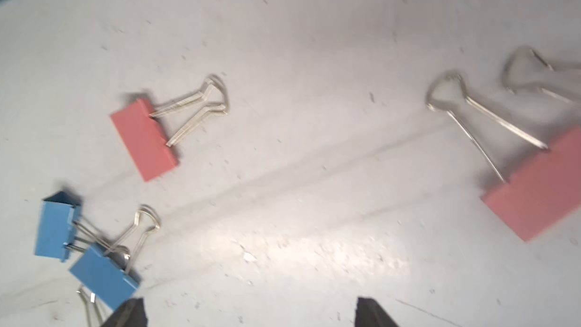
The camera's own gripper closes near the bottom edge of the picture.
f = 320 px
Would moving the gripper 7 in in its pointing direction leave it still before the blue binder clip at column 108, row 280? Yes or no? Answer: No.
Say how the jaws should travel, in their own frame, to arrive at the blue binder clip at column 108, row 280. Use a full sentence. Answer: In gripper coordinates, the offset from the fingertips to the blue binder clip at column 108, row 280 is 4.5 in left, 4.7 in down and 4.4 in forward.
